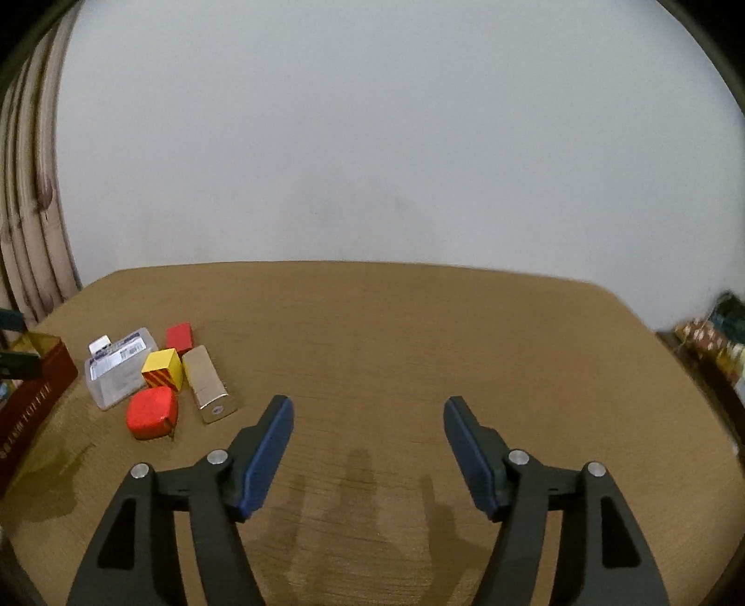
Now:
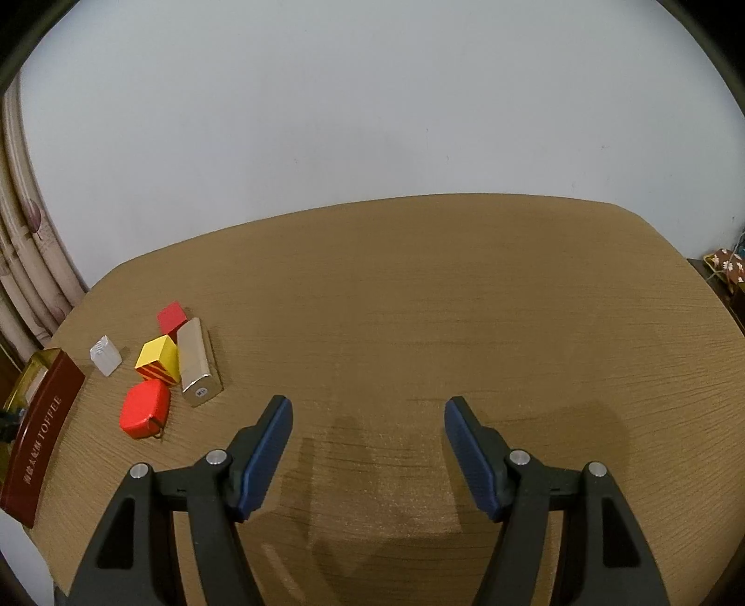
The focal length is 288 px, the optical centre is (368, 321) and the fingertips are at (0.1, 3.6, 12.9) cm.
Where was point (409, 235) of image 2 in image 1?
[409, 299]
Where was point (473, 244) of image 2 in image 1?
[463, 313]
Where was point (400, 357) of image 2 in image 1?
[391, 401]
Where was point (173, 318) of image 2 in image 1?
[183, 336]
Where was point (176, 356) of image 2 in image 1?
[182, 370]
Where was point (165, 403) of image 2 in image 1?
[174, 411]
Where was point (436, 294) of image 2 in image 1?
[428, 353]
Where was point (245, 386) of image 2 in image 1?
[254, 409]
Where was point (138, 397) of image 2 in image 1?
[147, 400]
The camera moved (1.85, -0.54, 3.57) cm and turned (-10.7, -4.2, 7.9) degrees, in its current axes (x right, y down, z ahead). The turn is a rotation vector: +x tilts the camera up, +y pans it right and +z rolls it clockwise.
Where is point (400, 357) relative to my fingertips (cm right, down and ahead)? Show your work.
Match in image 1: (391, 401)
Lens distortion: too large to triangulate
Depth by eye ≈ 17.1 cm
Right of the camera = (x − centre x) × depth / focal length = (400 − 368) × 17.1 / 288 = 1.9 cm
Down from the camera = (y − centre y) × depth / focal length = (357 − 321) × 17.1 / 288 = 2.1 cm
From the fingertips = (right, down, depth) − fingertips = (1.9, 2.1, 17.1) − (0.1, 3.6, 12.9) = (1.8, -1.5, 4.2) cm
Is that point where the fingertips would close? no
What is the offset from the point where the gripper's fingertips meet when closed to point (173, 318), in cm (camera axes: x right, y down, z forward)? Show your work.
Match in image 1: (183, 336)
Lens distortion: too large to triangulate
Depth by eye ≈ 23.2 cm
Right of the camera ≈ -18.8 cm
Down from the camera ≈ -0.3 cm
From the fingertips = (right, down, depth) − fingertips = (-18.8, -0.3, 23.2) − (0.1, 3.6, 12.9) = (-18.9, -3.9, 10.3) cm
Is that point where the fingertips would close? no
